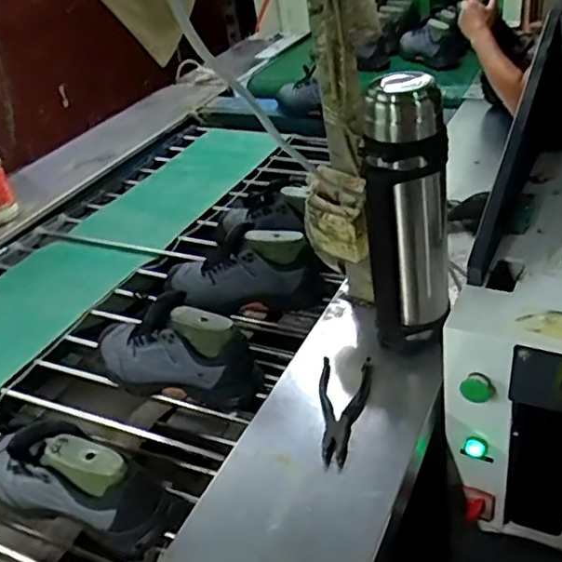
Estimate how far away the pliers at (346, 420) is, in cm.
85.3
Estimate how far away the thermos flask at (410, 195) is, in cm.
85.8
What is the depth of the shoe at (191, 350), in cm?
94.9
